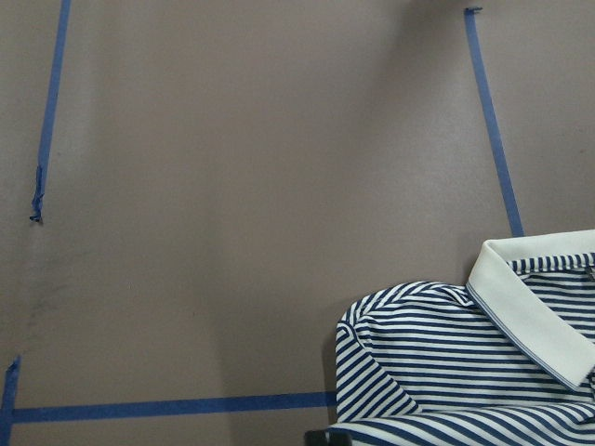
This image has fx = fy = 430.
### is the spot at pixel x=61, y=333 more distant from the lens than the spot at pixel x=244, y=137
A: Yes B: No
B

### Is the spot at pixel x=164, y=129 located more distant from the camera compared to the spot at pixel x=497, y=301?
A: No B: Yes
B

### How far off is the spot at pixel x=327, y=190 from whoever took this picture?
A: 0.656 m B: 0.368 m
B

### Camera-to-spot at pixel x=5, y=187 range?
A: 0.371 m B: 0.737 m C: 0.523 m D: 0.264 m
A

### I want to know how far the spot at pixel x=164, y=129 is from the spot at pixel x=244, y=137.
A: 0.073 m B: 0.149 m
A

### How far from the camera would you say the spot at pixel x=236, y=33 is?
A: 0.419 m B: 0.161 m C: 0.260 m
A

